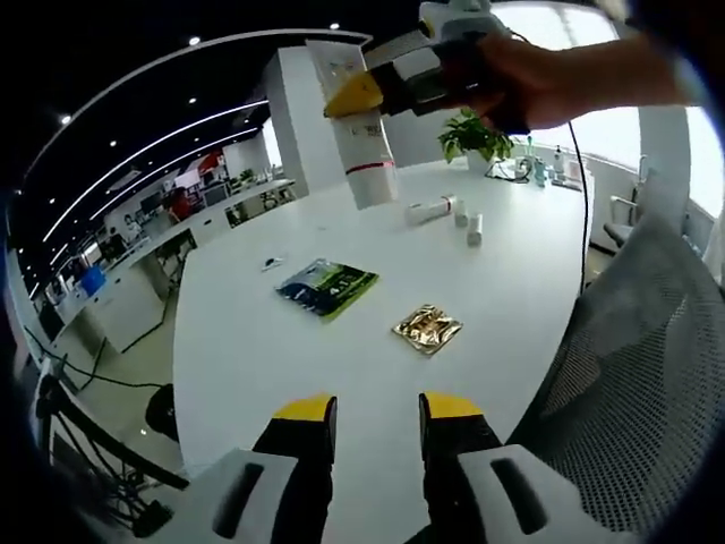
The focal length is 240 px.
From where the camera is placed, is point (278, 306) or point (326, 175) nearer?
point (278, 306)

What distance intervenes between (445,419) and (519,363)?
0.587ft

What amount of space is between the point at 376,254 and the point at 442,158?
106.22 inches

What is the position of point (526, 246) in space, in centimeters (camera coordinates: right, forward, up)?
(29.6, 39.5, 7.9)

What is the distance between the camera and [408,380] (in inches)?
8.85

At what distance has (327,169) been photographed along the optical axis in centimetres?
265.2

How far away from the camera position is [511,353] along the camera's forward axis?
22.3 cm

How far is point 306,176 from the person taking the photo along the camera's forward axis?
2.523 metres

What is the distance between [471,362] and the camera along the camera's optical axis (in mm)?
227

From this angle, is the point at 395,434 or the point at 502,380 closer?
the point at 395,434

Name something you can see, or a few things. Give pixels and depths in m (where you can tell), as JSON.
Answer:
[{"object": "potted plant", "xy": [487, 137], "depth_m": 0.879}, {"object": "large white table", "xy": [340, 340], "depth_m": 0.286}, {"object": "grey mesh chair", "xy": [636, 375]}]

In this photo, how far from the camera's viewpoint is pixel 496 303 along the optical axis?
290 millimetres

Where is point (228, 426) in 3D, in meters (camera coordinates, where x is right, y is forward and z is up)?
(-0.161, 0.194, -0.154)

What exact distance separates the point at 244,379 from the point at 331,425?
0.745 feet

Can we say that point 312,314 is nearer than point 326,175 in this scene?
Yes

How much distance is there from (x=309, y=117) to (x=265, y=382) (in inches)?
115.63

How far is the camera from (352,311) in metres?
0.329

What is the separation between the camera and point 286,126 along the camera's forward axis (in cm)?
225.4
